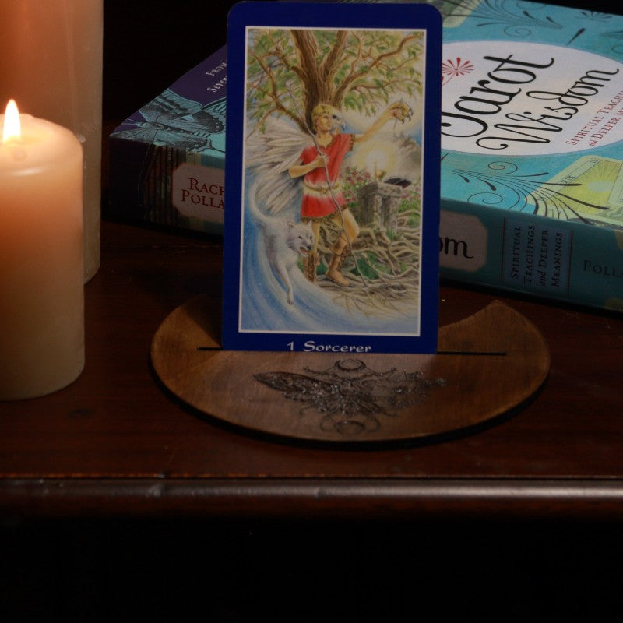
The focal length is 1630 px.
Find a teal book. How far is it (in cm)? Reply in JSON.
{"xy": [174, 155], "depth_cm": 62.5}
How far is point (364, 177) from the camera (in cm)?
54.3
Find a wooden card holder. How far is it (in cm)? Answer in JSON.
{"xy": [353, 382], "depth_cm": 53.3}
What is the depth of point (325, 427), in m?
0.512
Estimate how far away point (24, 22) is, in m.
0.541
